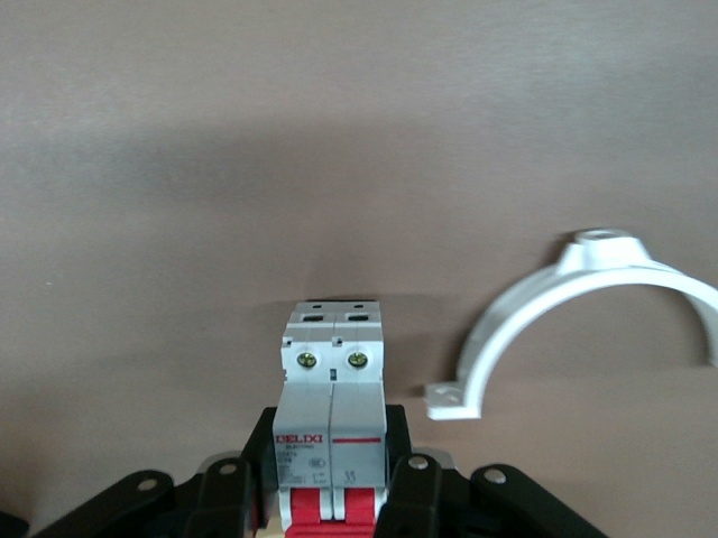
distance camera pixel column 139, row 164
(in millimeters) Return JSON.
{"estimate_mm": 177}
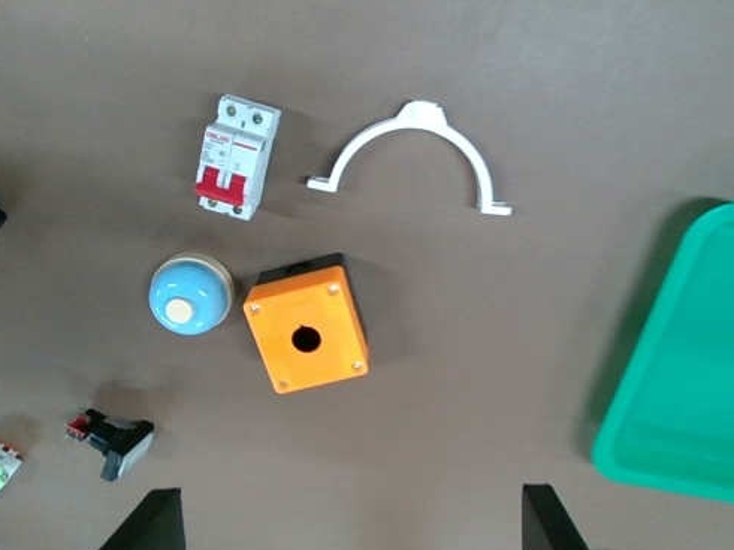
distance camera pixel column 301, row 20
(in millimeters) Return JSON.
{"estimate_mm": 404}
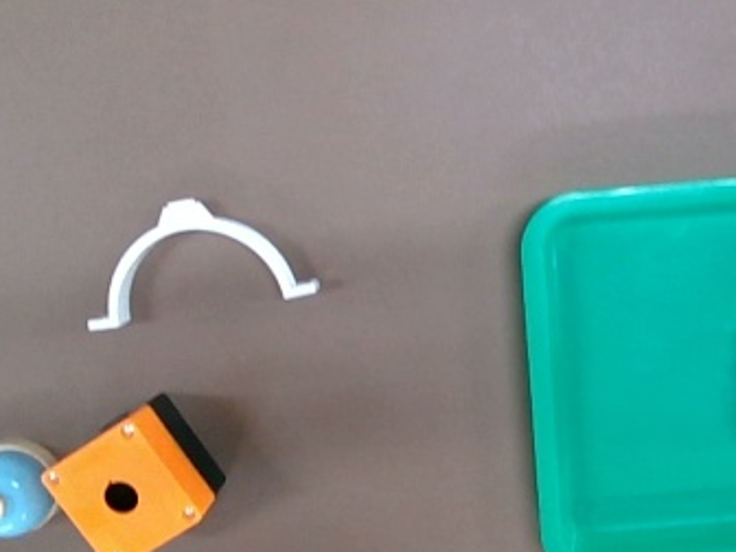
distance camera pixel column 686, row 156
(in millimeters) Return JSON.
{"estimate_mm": 530}
